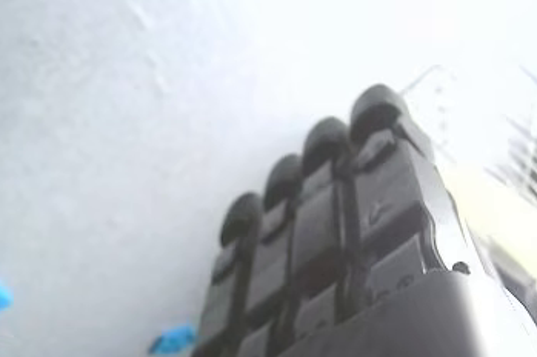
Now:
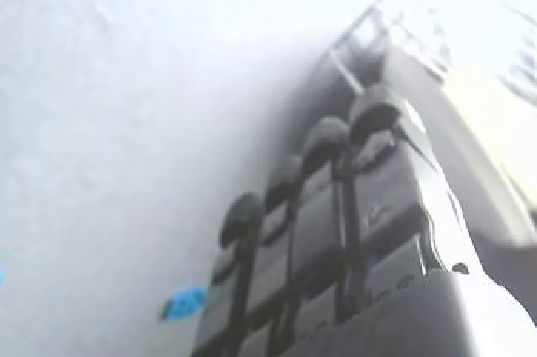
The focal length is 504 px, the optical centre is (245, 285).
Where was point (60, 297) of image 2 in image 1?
[60, 324]
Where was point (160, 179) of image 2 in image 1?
[177, 227]
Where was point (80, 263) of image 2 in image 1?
[87, 295]
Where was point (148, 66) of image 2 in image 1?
[188, 131]
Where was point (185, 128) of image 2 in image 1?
[208, 186]
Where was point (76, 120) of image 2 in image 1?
[115, 170]
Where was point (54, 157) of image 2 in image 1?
[87, 199]
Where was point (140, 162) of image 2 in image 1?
[162, 210]
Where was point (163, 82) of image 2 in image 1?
[198, 145]
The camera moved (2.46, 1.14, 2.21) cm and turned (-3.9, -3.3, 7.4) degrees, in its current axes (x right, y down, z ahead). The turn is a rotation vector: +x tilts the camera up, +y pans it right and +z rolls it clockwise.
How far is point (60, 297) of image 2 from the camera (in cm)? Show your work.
In image 1: (60, 324)
Lens distortion: small
Corrected for the turn = (60, 324) rotated by (3.9, 3.3, -7.4) degrees = (97, 310)
Disparity in x = 97 − 60 = 37 px
Pixels from centre = 97 − 245 = -148 px
Depth = (focal length × move right − pixels from centre × move ahead) / disparity = (504 × 2.46 − (-148) × 2.21) / 37 = (1239.84 − (-327.08)) / 37 = 1566.92 / 37 = 42.3 cm
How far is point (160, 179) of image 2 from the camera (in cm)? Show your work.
In image 1: (177, 227)
Lens distortion: small
Corrected for the turn = (177, 227) rotated by (3.9, 3.3, -7.4) degrees = (197, 200)
Disparity in x = 197 − 160 = 37 px
Pixels from centre = 197 − 245 = -48 px
Depth = (focal length × move right − pixels from centre × move ahead) / disparity = (504 × 2.46 − (-48) × 2.21) / 37 = (1239.84 − (-106.08)) / 37 = 1345.92 / 37 = 36.4 cm
